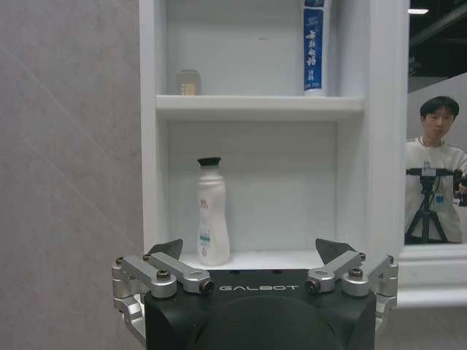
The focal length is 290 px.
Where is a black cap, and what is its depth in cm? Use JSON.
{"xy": [209, 162], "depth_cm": 37.9}
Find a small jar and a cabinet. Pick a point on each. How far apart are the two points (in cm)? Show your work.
Small jar: at (188, 82), depth ≈ 37.7 cm
Cabinet: at (255, 107), depth ≈ 34.9 cm
Gap across the image ≈ 9.6 cm
Depth gap = 37.7 − 34.9 = 2.8 cm
Straight-line distance = √(gap across the image² + depth gap²) = √(9.6² + 2.8²) = 10.0 cm
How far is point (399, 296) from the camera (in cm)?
35.5
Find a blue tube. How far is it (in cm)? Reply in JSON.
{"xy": [314, 47], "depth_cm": 41.0}
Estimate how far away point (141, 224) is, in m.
0.446
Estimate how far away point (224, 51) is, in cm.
43.1
